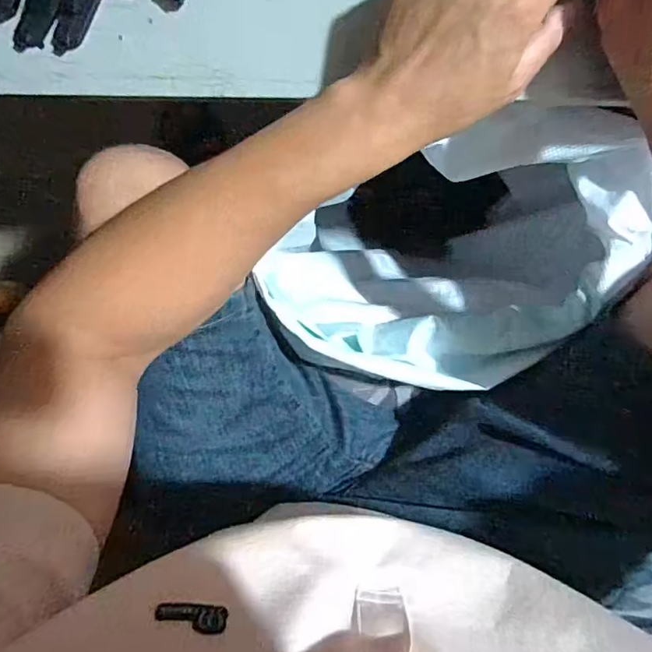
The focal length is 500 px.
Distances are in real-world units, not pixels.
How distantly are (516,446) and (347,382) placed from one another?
17.0 centimetres

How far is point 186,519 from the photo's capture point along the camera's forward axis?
0.44 m

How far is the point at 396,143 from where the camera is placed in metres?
0.27

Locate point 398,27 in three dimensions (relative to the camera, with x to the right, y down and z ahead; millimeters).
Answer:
(39, -160, 248)

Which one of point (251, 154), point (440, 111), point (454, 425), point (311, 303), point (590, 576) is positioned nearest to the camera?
point (440, 111)

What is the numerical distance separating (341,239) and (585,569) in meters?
0.50

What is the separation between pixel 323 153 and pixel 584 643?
27.2 cm

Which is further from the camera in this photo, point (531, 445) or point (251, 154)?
point (531, 445)

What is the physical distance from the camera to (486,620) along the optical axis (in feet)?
0.92

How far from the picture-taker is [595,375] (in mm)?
416

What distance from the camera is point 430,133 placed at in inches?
10.47

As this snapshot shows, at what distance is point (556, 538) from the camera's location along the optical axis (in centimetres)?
41.5

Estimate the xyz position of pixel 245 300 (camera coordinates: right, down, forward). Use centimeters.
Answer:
(-6.4, -2.3, 40.8)

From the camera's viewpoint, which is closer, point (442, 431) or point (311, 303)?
point (442, 431)

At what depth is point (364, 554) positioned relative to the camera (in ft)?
1.01

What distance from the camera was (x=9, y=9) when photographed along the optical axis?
30.7 cm

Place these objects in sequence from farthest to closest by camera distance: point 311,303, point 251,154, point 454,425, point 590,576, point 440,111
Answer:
1. point 311,303
2. point 454,425
3. point 590,576
4. point 251,154
5. point 440,111

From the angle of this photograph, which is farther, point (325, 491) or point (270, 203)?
point (325, 491)

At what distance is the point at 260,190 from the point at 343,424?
0.29m

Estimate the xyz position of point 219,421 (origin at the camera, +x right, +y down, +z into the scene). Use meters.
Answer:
(-0.084, 0.072, 0.413)

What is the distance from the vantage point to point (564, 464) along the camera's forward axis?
413 millimetres

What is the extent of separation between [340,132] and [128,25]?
171mm

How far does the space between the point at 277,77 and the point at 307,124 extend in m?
0.07
